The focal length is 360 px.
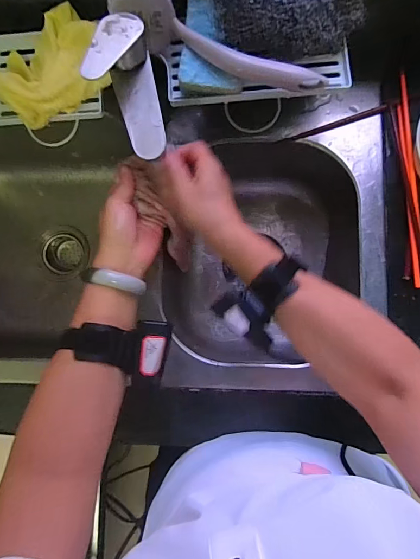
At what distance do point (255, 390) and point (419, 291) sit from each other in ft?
0.786

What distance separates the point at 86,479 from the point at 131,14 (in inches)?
17.45

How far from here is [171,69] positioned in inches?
16.61

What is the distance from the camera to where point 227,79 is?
1.273 ft

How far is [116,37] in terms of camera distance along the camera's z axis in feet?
1.161

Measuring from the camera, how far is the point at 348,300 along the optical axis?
31.8cm

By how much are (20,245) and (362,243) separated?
64.4 centimetres

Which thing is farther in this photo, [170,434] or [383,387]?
[170,434]

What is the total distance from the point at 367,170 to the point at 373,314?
24.5cm

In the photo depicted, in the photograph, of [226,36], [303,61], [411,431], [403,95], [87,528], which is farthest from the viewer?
[403,95]

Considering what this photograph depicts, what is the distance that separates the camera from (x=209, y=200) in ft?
1.211

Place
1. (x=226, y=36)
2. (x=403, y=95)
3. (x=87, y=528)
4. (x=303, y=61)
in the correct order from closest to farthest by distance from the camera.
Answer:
(x=87, y=528)
(x=226, y=36)
(x=303, y=61)
(x=403, y=95)

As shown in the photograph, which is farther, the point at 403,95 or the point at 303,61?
the point at 403,95

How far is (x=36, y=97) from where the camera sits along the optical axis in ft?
1.343

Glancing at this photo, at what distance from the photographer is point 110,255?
382 millimetres

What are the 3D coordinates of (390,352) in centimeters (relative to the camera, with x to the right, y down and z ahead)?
(14.6, 5.9, 28.6)

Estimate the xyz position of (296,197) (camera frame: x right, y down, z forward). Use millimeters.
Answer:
(149, -142, 612)

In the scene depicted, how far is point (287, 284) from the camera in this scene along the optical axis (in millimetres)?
338

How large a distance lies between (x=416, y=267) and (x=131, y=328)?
350 mm

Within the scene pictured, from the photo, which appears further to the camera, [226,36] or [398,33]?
[398,33]

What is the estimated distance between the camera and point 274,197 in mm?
626

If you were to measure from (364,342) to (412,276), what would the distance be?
7.94 inches

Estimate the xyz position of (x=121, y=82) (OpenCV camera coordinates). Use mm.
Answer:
(-94, -210, 386)
